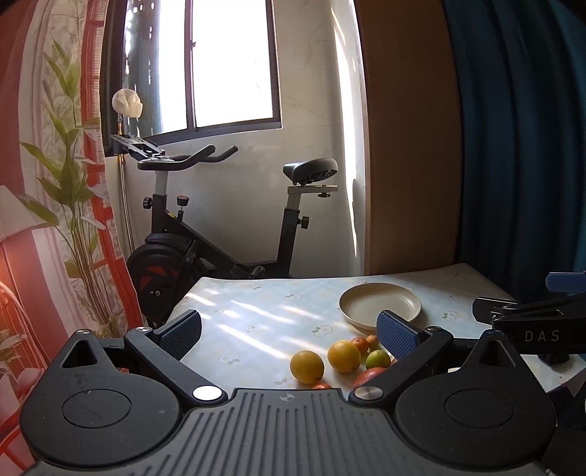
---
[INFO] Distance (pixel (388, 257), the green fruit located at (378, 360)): 18.2 in
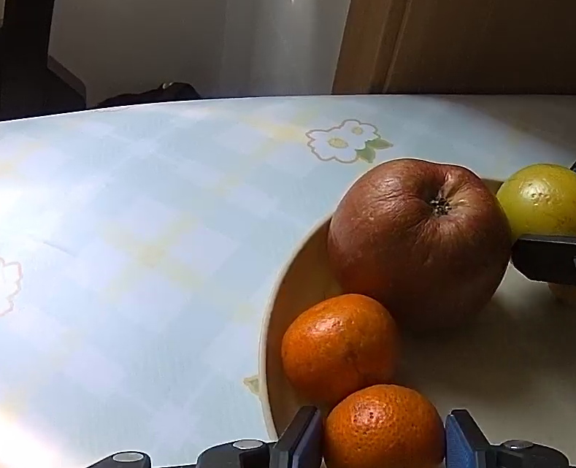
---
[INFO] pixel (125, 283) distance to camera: 8.7 in
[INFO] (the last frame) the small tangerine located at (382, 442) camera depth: 5.6 in
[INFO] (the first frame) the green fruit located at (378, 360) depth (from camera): 16.9 in
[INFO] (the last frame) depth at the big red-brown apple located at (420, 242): 6.8 in
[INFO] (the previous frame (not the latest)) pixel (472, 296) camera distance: 24.5 in
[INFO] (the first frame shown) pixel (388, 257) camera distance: 32.7 in
